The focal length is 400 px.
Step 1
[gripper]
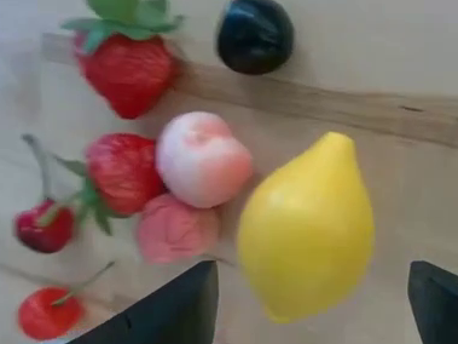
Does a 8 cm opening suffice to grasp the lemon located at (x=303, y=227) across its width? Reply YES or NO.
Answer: YES.
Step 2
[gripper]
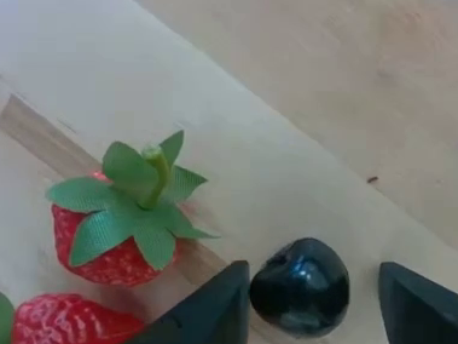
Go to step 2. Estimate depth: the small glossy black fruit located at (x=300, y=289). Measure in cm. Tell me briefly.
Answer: I'd estimate 9.5 cm.
